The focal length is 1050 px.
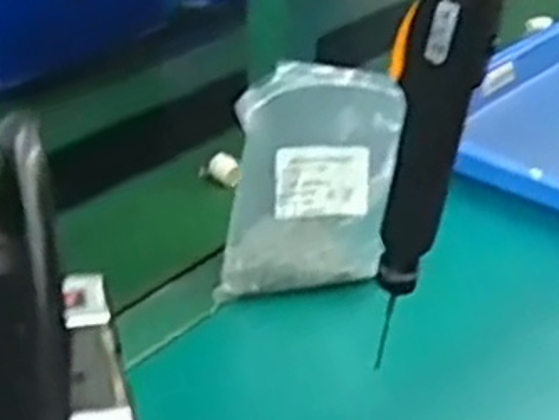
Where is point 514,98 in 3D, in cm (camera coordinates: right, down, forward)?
(24.2, -11.5, 107.6)

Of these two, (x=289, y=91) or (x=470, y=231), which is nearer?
(x=289, y=91)

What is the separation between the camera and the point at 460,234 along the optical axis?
85.5 centimetres

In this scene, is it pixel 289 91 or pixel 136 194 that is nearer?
pixel 289 91

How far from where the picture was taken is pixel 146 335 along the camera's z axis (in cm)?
76.1

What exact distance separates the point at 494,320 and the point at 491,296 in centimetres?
2.1

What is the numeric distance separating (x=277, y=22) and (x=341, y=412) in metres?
0.29

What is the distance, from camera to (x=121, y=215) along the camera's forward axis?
93.1 cm

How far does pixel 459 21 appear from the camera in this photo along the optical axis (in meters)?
0.52

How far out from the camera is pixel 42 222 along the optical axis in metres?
0.23

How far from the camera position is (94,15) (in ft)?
3.99

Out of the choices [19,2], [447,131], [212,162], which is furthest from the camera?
[19,2]

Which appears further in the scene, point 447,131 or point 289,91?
point 289,91

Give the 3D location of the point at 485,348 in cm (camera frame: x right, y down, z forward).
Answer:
(16.1, 10.8, 80.6)

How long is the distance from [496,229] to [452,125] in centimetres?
32.5

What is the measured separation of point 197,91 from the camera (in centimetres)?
131.2

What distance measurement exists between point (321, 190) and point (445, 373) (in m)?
0.17

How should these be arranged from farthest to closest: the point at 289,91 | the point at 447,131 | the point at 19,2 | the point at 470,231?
the point at 19,2, the point at 470,231, the point at 289,91, the point at 447,131

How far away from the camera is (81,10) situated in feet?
3.94

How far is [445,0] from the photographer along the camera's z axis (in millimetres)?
517

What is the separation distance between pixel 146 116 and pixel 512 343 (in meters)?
0.65

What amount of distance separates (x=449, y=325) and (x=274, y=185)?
0.18 metres

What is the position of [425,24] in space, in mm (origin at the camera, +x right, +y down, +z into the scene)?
(74, -94, 531)
